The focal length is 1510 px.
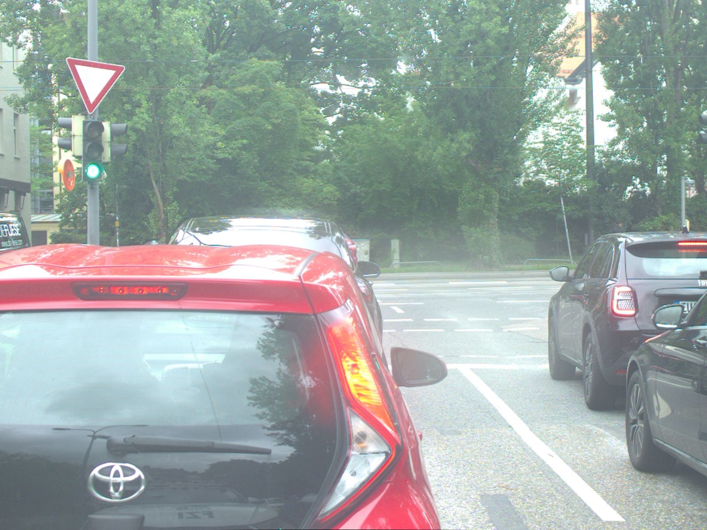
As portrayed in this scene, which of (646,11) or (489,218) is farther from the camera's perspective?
(646,11)

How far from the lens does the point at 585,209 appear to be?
2353 inches

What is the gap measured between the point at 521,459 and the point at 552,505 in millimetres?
1771

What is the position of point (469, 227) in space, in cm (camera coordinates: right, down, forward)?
(466, -151, 6099)

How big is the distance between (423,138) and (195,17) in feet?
41.8

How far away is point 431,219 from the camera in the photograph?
59372 millimetres

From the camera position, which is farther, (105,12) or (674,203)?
(674,203)

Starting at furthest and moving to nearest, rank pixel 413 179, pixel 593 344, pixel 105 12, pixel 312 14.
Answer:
pixel 312 14
pixel 413 179
pixel 105 12
pixel 593 344

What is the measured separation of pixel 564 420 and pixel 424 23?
3828cm

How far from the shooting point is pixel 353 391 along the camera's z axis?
179 inches

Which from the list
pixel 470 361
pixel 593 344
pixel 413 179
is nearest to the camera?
pixel 593 344

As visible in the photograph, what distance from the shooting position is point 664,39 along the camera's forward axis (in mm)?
59811

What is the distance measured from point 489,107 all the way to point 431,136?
6166 mm

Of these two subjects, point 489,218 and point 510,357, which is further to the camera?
point 489,218

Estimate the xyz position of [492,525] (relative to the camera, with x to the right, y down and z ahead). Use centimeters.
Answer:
(73, 136, 798)

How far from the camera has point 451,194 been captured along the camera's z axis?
59115mm

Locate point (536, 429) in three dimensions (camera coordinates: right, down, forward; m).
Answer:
(1.43, 1.27, 11.81)

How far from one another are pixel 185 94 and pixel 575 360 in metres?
36.9

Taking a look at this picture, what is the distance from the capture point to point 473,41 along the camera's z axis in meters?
48.9

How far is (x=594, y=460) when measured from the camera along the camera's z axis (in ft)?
33.6

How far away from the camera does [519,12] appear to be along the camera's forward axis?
50320 millimetres

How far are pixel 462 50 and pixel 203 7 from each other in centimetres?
857

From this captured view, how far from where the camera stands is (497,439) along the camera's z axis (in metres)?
11.3
